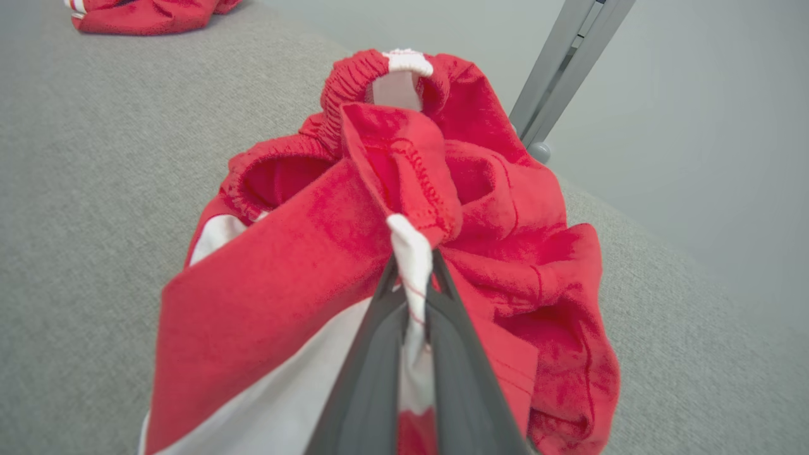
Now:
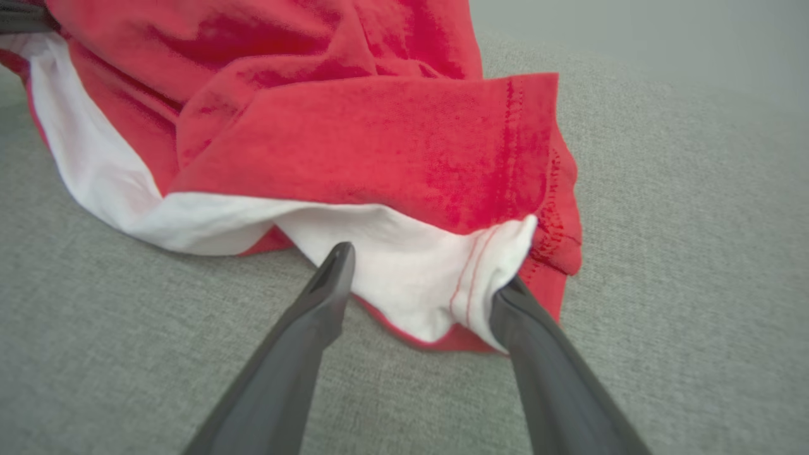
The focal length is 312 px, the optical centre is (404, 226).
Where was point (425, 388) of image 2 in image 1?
out of view
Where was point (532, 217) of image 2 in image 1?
moved
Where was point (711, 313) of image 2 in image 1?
out of view
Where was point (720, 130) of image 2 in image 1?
out of view
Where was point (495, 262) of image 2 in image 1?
moved
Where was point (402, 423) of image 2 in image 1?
out of view
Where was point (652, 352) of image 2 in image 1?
out of view
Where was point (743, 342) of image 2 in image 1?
out of view
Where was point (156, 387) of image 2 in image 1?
out of view
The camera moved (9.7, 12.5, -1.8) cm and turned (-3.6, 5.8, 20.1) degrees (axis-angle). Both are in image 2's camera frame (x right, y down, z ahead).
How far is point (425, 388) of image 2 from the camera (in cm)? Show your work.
In image 1: out of view, so can't triangulate
Estimated depth ≈ 9.7 cm
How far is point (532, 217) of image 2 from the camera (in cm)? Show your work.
In image 1: it moved, so can't triangulate
Estimated depth ≈ 9.7 cm
